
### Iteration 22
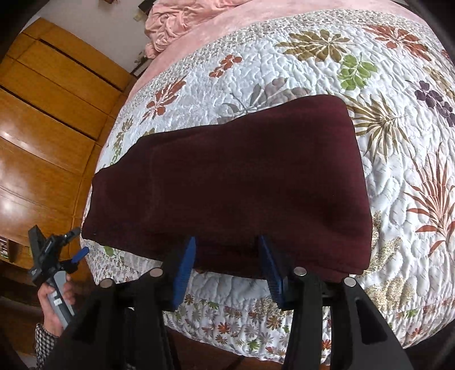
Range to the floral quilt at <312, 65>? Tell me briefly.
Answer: Estimated at 18.3 centimetres.
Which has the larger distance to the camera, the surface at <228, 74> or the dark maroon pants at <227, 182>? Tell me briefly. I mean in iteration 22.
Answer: The surface at <228, 74>.

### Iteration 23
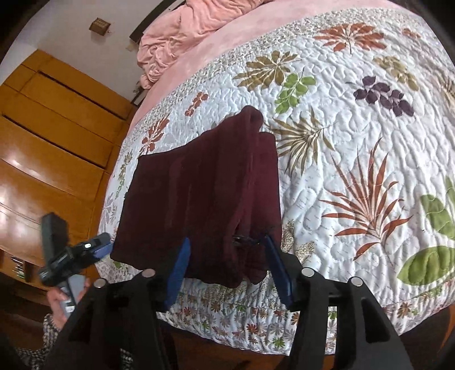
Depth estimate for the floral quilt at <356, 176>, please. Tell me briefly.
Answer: 13.5 centimetres, roughly.
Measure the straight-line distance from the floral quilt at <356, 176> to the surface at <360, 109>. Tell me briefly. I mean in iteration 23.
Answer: Somewhere around 8.9 centimetres.
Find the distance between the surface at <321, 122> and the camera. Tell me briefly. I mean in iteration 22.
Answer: Estimated at 11.2 centimetres.
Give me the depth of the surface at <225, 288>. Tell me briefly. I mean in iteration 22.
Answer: About 15.6 centimetres.
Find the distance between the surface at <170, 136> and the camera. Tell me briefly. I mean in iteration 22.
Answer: Around 23.6 centimetres.
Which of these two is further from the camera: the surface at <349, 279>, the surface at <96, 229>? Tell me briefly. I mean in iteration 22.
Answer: Probably the surface at <96, 229>.
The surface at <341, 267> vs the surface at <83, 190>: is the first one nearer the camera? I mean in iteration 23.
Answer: yes
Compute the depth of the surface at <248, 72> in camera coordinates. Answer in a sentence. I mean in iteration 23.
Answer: The camera is 30.4 centimetres from the surface at <248, 72>.
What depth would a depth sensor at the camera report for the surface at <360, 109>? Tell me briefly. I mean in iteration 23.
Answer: 14.4 centimetres.
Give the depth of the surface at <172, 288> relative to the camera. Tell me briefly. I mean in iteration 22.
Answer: Roughly 6.9 centimetres.
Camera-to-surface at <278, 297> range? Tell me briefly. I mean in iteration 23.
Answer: Roughly 14.0 centimetres from the viewpoint.
